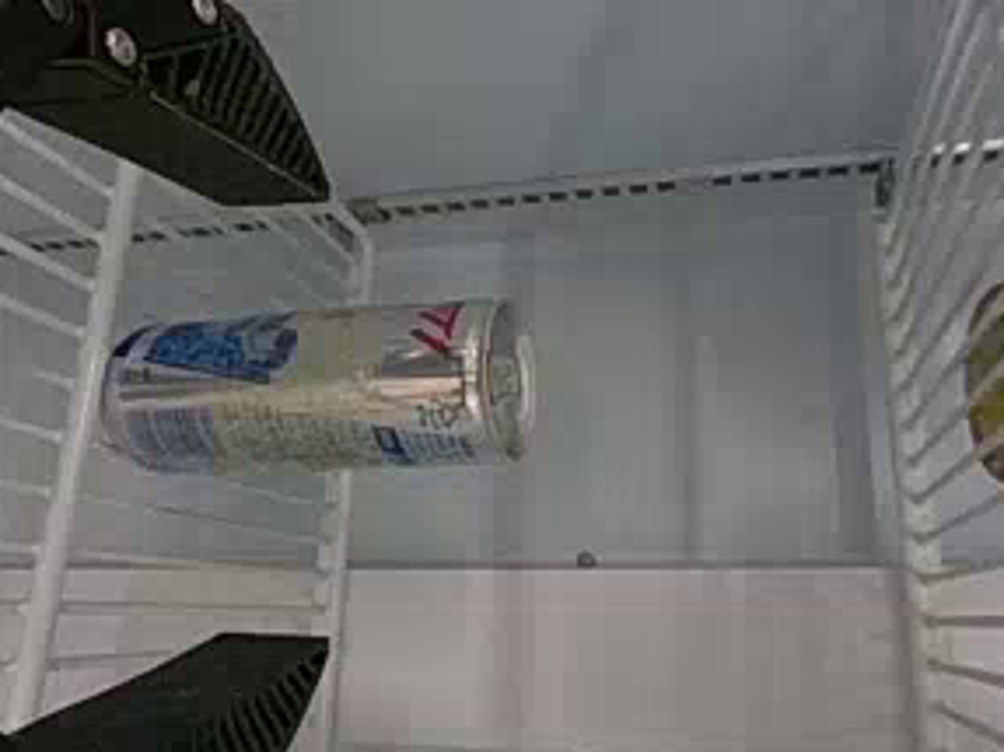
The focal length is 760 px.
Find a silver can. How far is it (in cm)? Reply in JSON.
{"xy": [376, 386], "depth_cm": 22.4}
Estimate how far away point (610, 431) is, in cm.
39.9
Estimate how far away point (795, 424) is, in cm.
38.2
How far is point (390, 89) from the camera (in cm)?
32.0
